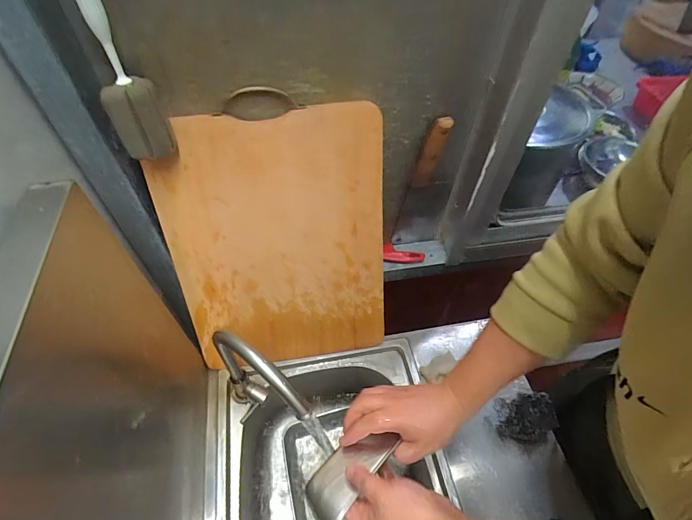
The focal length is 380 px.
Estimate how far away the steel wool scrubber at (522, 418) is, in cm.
60.6
